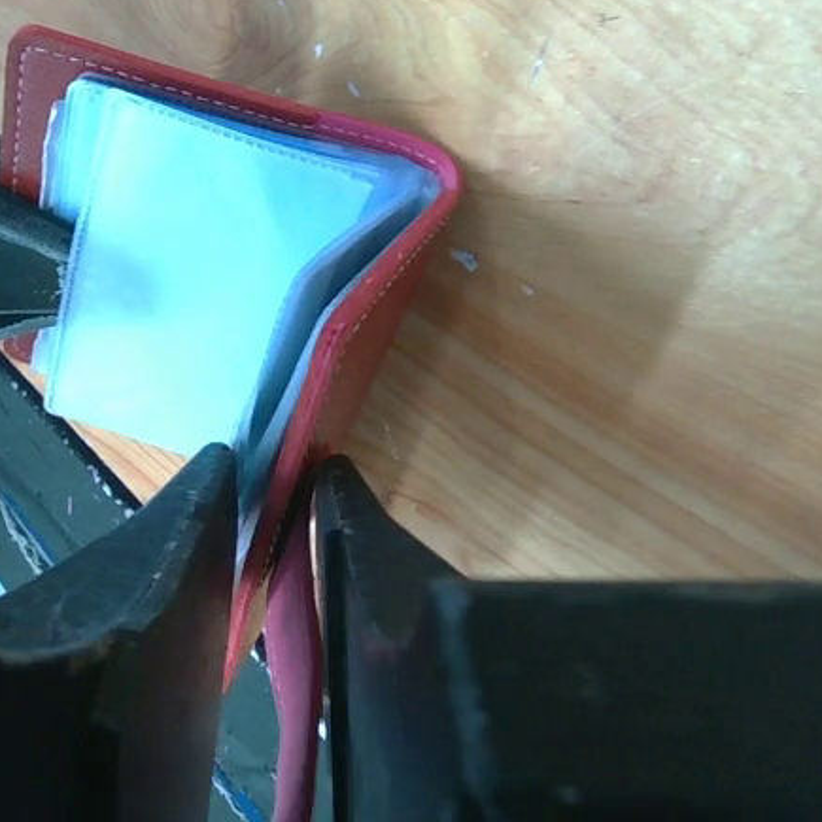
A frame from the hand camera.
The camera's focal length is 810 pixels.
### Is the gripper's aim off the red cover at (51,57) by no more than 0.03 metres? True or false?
False

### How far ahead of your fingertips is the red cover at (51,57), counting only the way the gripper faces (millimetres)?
Approx. 52 millimetres.

